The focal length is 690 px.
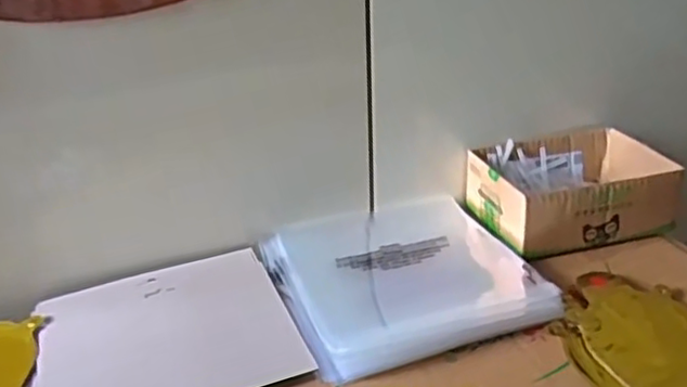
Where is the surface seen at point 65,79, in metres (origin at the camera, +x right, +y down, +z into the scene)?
(-0.252, -0.103, 0.632)

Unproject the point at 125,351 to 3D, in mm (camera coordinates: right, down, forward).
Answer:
(-177, 128, 568)

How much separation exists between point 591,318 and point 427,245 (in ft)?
0.561

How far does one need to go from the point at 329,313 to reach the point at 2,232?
1.003 feet

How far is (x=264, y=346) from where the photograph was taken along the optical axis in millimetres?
566

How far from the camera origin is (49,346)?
58.0 centimetres

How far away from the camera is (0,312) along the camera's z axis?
2.091 ft

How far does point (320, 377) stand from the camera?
53.6 cm

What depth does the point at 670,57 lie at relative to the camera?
0.805 m

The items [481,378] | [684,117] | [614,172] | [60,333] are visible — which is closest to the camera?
[481,378]

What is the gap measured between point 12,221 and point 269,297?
0.244 m

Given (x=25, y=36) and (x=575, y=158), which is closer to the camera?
(x=25, y=36)

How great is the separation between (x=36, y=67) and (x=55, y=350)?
246 millimetres

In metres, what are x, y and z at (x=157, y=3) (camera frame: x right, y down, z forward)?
(-0.153, -0.156, 0.571)

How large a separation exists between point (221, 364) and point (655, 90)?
60.8 cm

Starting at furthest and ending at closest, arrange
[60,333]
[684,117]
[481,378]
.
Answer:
[684,117] → [60,333] → [481,378]

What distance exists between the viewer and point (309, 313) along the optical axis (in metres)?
0.589

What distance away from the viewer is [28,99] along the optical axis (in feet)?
2.040

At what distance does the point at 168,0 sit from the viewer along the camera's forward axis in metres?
0.572

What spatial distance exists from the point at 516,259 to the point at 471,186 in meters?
0.121

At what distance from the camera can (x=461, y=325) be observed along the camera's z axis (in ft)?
1.901

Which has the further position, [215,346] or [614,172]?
[614,172]

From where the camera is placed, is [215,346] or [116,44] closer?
[215,346]
